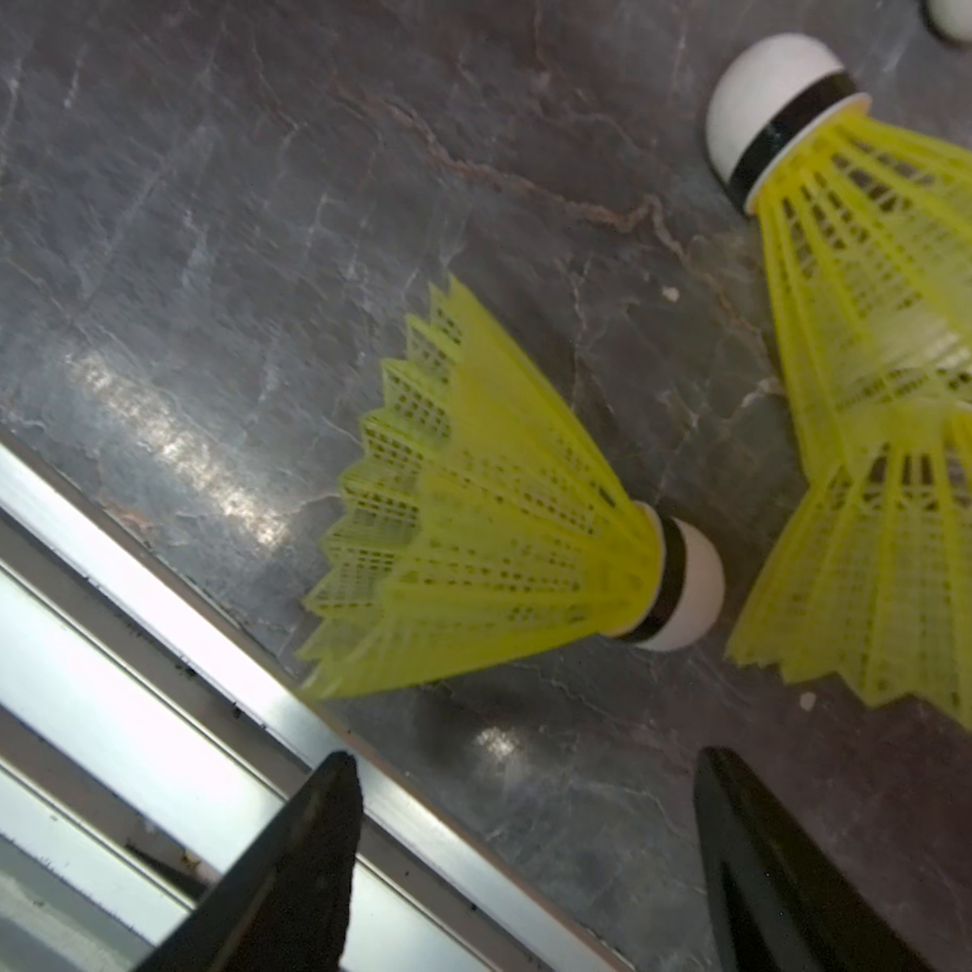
Prompt: What does the arm have to do, in the gripper's frame, to bring its fingertips to the shuttlecock @ [868, 180]?
[A] 0.06 metres left, then 0.09 metres down, then 0.05 metres forward [B] 0.06 metres right, then 0.09 metres up, then 0.05 metres forward [C] 0.06 metres right, then 0.09 metres down, then 0.05 metres forward [D] 0.06 metres left, then 0.09 metres up, then 0.05 metres forward
Response: [B]

